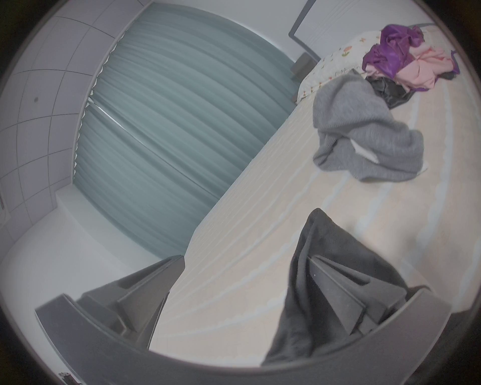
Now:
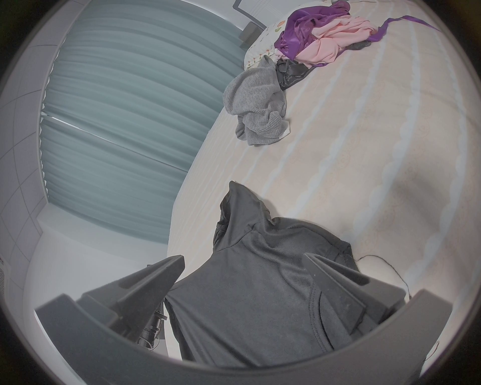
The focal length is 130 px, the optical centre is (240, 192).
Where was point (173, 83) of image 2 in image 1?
[223, 106]
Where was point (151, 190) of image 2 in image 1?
[177, 208]
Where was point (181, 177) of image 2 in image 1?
[212, 203]
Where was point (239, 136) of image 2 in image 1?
[320, 164]
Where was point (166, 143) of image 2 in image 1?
[204, 165]
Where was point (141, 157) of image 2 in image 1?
[175, 172]
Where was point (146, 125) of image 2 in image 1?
[188, 141]
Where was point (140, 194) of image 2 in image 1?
[165, 209]
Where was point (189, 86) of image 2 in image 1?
[238, 111]
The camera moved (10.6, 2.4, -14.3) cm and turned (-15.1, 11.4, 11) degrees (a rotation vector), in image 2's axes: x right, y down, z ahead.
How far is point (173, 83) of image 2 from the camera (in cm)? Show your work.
Match in image 1: (223, 106)
Lens distortion: too large to triangulate
Depth by eye ≈ 94.1 cm
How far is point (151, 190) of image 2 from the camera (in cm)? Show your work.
Match in image 1: (177, 208)
Lens distortion: too large to triangulate
Depth by eye ≈ 153.7 cm
